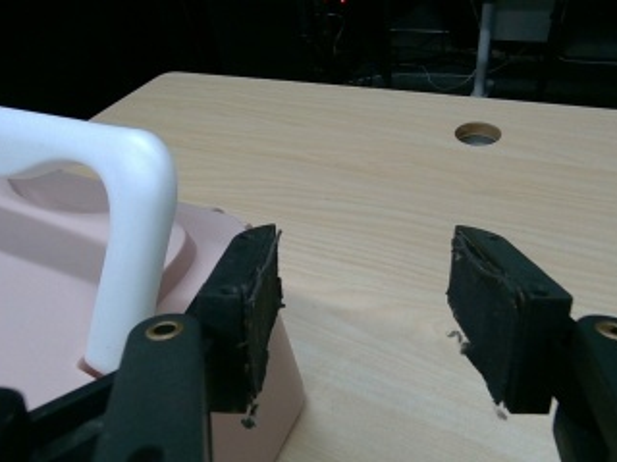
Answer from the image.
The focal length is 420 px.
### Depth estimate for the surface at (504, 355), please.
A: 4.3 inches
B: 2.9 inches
B

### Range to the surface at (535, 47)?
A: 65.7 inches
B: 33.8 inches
A

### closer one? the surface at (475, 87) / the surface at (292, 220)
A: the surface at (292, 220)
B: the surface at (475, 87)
A

